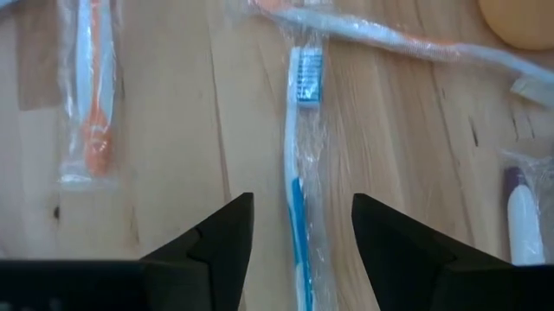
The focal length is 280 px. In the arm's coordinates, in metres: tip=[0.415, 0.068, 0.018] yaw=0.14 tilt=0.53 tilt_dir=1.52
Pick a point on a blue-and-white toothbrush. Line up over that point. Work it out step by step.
Blue-and-white toothbrush: pixel (292, 162)
Where the gripper would land: (293, 203)
Error right in the image ≈ 0.000 m
Error up in the image ≈ 0.020 m
Image right, in the arm's axes = (cos(yaw), sin(yaw)) = (cos(0.14), sin(0.14)) = (0.990, 0.140)
Image up, in the arm's axes = (-sin(yaw), cos(yaw)) = (-0.140, 0.990)
Move = error right × image right + error up × image up = 0.000 × (0.990, 0.140) + 0.020 × (-0.140, 0.990) = (-0.003, 0.020) m
Goal = tip + move = (0.415, 0.068) + (-0.003, 0.020) = (0.412, 0.088) m
Distance to move = √((-0.003)² + 0.020²) = 0.02022 m
Lined up before the move (within 0.02 m)? 0.02022 ≥ 0.02, so no
